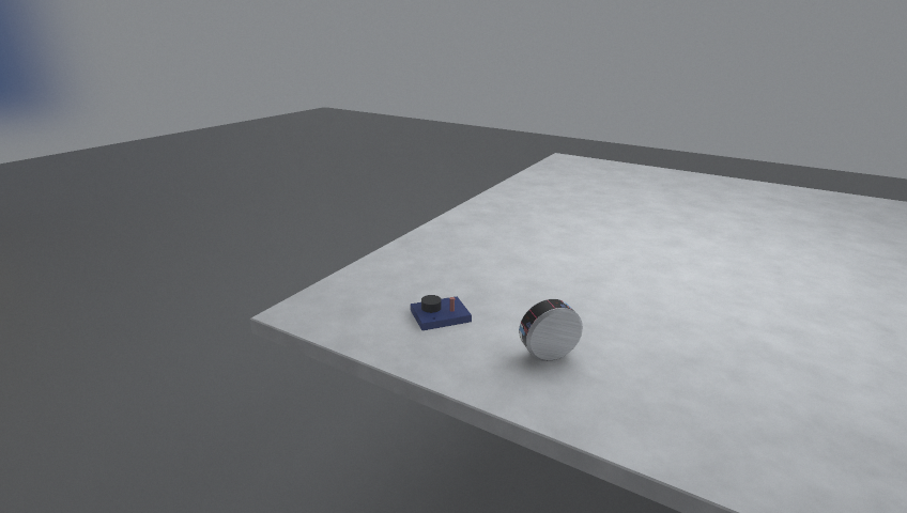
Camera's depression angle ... 24 deg
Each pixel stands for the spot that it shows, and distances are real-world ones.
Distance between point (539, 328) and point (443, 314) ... 178 millimetres
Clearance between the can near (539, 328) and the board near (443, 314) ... 107 millimetres
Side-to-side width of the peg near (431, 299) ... 32 millimetres
